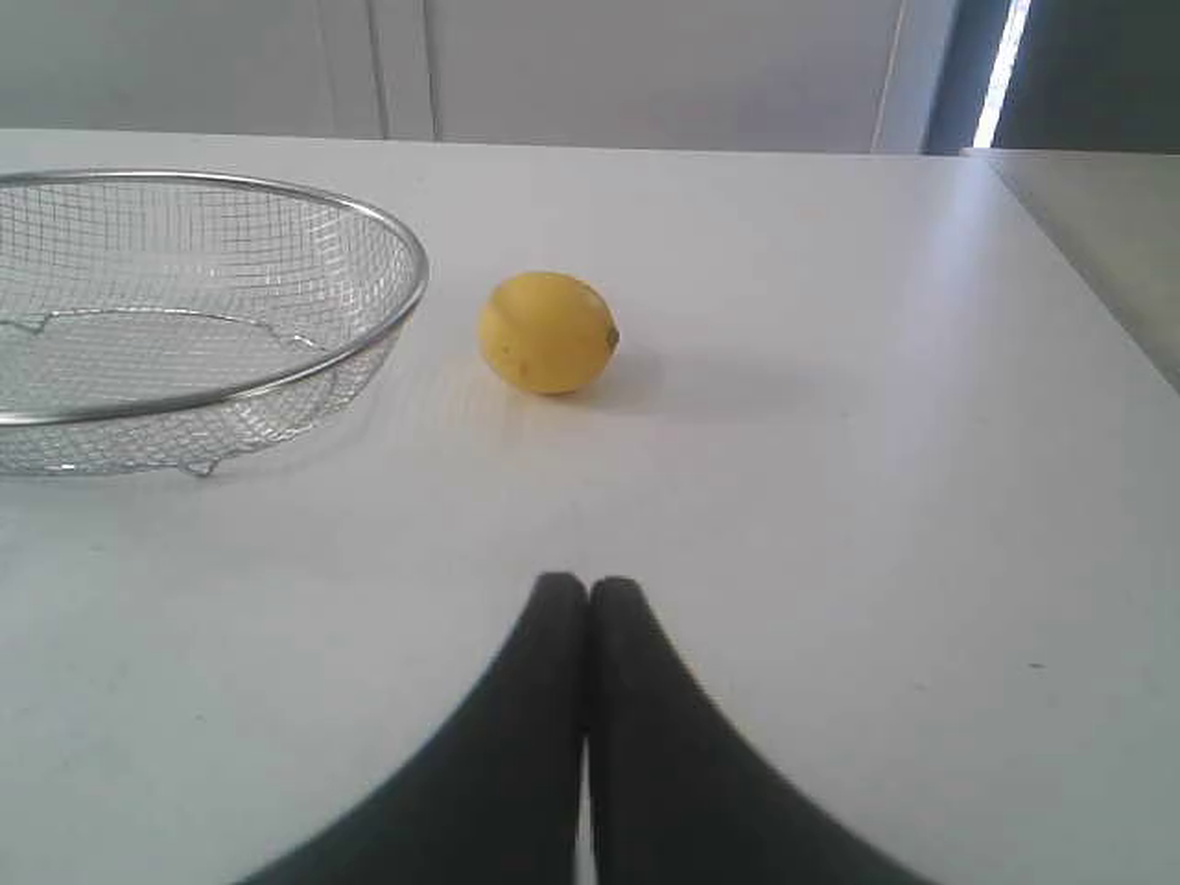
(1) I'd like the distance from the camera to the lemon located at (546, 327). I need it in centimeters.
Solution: The lemon located at (546, 327) sits 42 centimeters from the camera.
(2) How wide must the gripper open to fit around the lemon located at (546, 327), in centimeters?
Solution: Width-wise, the lemon located at (546, 327) comes in at 6 centimeters.
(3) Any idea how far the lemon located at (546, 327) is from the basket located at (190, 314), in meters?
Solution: The actual distance between the lemon located at (546, 327) and the basket located at (190, 314) is close to 0.21 meters.
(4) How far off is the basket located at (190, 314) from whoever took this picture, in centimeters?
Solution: The basket located at (190, 314) is at a depth of 49 centimeters.
